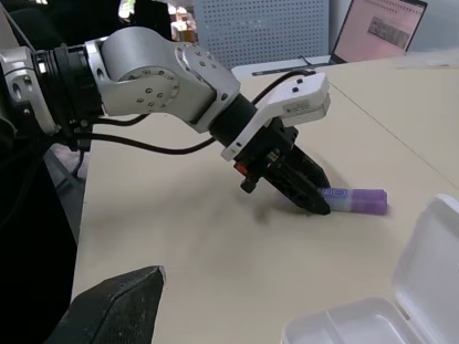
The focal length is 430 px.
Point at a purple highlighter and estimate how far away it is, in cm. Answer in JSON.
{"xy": [357, 201], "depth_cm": 44.0}
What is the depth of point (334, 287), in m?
0.361
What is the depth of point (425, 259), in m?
0.297
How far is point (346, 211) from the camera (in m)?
0.445
